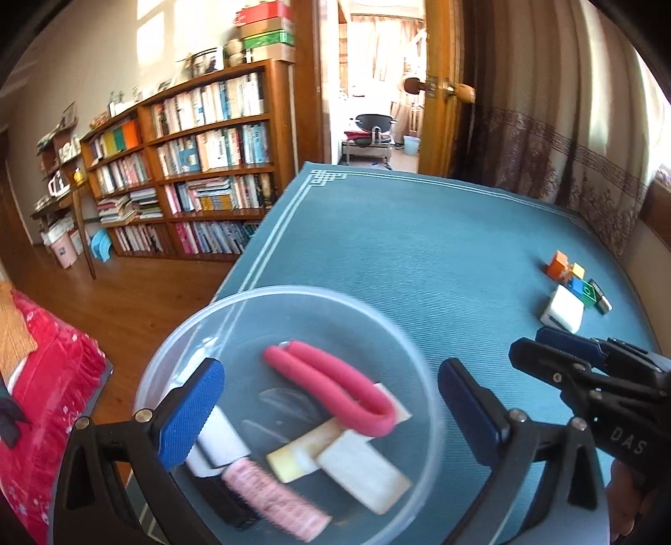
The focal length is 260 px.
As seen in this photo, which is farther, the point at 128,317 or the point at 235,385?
the point at 128,317

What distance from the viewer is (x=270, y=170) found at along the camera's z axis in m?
1.071

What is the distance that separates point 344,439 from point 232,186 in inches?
51.92

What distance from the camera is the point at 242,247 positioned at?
1422 mm

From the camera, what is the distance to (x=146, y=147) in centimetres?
99.1

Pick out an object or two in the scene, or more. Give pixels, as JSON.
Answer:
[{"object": "clear bowl", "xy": [377, 349]}]

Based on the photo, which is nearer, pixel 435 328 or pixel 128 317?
pixel 435 328

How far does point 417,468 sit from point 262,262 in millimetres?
265

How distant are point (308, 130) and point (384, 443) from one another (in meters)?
1.293

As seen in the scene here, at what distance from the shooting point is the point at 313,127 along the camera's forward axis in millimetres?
1082

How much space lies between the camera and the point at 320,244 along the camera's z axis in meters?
0.322

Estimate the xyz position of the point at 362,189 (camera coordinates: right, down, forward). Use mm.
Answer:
(58, -175, 438)

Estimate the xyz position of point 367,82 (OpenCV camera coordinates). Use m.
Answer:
(0.615, -3.392, 3.249)

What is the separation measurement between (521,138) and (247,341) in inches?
32.04

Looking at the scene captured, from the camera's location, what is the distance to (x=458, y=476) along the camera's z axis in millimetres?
130

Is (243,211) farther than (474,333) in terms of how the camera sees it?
Yes

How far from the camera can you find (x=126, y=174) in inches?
45.53

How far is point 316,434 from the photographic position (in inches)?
5.51
